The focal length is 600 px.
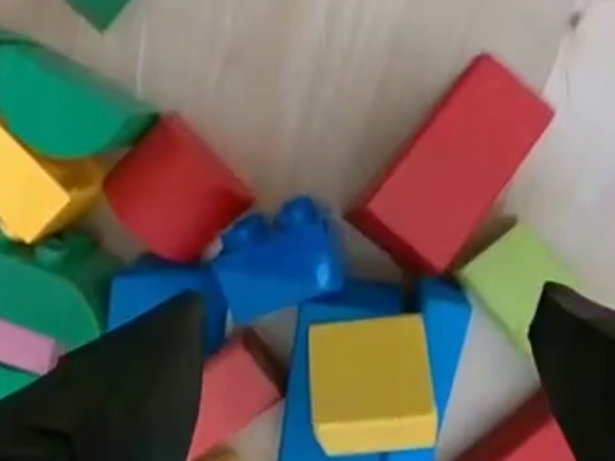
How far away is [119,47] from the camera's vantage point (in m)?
0.18

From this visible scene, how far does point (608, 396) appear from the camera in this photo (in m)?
0.08

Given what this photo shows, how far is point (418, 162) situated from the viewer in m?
0.16

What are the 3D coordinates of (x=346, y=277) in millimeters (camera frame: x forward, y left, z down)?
(184, -12, 14)

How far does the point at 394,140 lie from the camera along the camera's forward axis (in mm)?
180

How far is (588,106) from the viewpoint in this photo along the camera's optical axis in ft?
0.57

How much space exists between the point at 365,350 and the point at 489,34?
0.316 ft

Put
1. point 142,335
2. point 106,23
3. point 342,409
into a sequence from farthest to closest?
point 106,23
point 342,409
point 142,335

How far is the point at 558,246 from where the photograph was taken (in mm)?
182

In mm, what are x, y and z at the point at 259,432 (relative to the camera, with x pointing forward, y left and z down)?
(204, 16, 67)

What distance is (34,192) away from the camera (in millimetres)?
158

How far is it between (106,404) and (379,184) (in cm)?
10.9

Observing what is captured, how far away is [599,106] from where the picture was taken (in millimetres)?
173

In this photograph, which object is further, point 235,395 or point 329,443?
point 235,395

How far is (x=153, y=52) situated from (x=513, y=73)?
10.7cm

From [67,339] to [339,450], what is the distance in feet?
0.26

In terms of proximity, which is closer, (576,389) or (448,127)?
(576,389)

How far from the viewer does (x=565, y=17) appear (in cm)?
16.8

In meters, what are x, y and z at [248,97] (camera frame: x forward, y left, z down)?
(0.181, 0.018, -0.040)

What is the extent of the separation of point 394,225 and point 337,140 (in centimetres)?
3.7

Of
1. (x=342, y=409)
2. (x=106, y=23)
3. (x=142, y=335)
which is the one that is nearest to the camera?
(x=142, y=335)

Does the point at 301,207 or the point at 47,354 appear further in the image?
the point at 47,354
